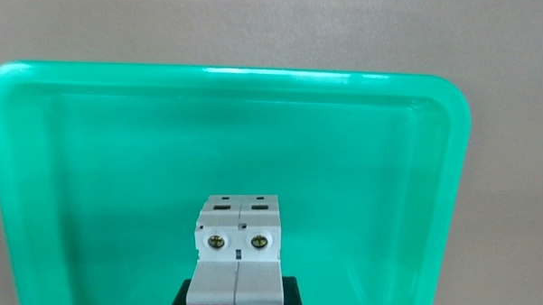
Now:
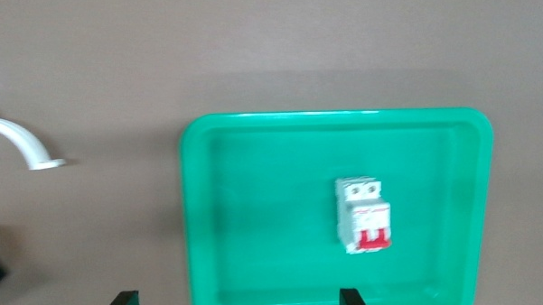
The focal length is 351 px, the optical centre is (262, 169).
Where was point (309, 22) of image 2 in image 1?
out of view
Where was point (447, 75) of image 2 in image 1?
[411, 21]
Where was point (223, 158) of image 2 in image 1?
[65, 130]
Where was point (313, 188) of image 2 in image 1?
[199, 182]
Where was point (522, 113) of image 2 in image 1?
[527, 90]
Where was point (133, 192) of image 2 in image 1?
out of view
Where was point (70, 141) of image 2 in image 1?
out of view
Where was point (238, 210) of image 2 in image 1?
[94, 206]
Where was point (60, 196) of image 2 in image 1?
out of view
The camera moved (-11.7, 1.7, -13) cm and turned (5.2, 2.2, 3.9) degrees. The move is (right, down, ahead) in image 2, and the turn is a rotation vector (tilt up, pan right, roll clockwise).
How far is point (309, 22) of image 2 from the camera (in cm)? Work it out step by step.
Match in image 1: out of view, so can't triangulate
Estimated depth ~ 36.3 cm
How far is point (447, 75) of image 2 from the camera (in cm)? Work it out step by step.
Match in image 1: (411, 21)
Lens distortion: small
Without the rotation = (411, 21) rotated by (-5.2, -2.2, -3.9) degrees = (382, 50)
Disparity in x = 382 - 447 = -65 px
Pixels from centre = 382 - 262 = 120 px
Depth = (focal length * move right - pixels from centre * move ahead) / disparity = (351 * (-11.7) - 120 * (-13)) / (-65) = (-4106.7 - (-1560)) / (-65) = -2546.7 / (-65) = 39.2 cm
